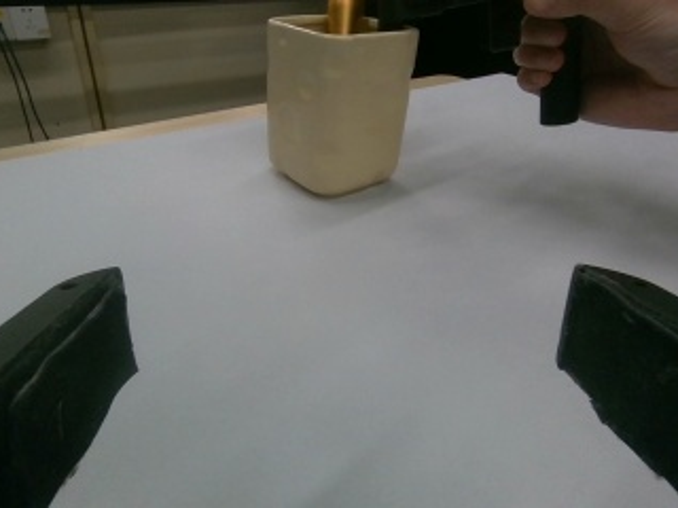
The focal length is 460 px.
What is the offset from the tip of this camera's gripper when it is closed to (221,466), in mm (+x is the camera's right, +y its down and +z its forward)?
(-41, 68, 44)

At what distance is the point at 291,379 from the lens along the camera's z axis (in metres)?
0.192

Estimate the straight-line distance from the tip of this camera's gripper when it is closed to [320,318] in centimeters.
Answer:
11.5

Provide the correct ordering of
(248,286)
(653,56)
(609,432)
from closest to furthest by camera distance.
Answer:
(609,432) → (248,286) → (653,56)

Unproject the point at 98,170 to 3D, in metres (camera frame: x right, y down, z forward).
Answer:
(-0.187, -0.065, 0.340)

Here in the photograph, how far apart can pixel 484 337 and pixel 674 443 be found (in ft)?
0.505

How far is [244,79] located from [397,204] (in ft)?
4.872

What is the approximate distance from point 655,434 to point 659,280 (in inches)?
9.63

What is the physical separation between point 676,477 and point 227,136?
404 millimetres

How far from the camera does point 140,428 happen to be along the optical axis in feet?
0.543

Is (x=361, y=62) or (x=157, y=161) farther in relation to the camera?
(x=157, y=161)

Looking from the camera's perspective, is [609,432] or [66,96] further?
[66,96]

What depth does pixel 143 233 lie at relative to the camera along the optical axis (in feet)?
0.897

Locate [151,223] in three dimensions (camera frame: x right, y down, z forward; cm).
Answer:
(-12.0, -2.0, 28.4)

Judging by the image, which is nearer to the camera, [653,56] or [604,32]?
[653,56]

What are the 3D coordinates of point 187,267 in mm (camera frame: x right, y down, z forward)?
(-85, 8, 250)

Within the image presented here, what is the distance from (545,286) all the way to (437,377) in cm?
10.2

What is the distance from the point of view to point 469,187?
36.6cm

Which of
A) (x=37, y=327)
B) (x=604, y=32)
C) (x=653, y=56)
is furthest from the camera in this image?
(x=604, y=32)

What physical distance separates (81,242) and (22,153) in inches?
9.14

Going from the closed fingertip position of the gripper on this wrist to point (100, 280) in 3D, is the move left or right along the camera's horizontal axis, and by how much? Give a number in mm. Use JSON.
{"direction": "left", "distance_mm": 44}

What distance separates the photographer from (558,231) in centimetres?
31.8

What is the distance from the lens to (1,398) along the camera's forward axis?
0.177 feet

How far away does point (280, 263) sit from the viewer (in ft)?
0.852

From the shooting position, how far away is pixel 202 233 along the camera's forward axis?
279 mm

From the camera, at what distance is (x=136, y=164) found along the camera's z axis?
0.355 metres

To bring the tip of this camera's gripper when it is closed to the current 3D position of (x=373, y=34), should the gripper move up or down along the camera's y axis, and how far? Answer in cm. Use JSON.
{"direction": "up", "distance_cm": 13.7}
